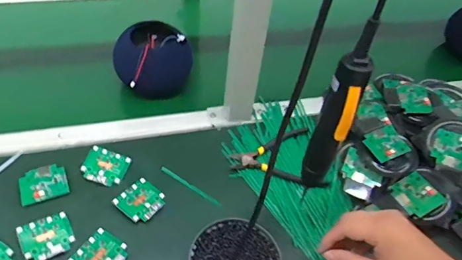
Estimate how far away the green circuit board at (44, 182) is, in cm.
54.7
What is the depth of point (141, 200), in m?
0.538
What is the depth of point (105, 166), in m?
0.572
